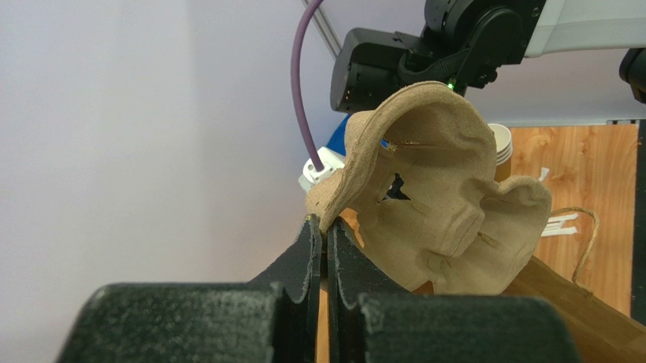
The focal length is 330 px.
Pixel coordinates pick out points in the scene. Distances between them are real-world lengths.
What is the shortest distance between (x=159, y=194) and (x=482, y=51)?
0.601m

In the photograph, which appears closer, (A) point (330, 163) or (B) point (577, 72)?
(A) point (330, 163)

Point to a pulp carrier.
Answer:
[440,189]

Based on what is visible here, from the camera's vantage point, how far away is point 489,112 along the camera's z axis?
87.9 cm

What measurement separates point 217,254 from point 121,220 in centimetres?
22.0

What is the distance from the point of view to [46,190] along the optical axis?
1.654 feet

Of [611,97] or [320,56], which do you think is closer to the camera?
[611,97]

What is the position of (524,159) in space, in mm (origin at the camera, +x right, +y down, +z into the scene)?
(467, -61, 773)

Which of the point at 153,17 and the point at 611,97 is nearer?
the point at 153,17

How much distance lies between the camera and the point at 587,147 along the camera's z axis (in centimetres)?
71.6

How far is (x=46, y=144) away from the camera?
19.63 inches

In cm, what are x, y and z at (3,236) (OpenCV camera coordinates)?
(-47.1, 7.5, 47.2)

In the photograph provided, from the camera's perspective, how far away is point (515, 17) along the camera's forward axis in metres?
0.229

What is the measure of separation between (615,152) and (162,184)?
930 mm

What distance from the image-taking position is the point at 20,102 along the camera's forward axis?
474 millimetres

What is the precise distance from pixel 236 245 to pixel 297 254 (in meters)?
0.724

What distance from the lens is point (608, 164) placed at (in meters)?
0.671

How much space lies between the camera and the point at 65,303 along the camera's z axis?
53.2 centimetres
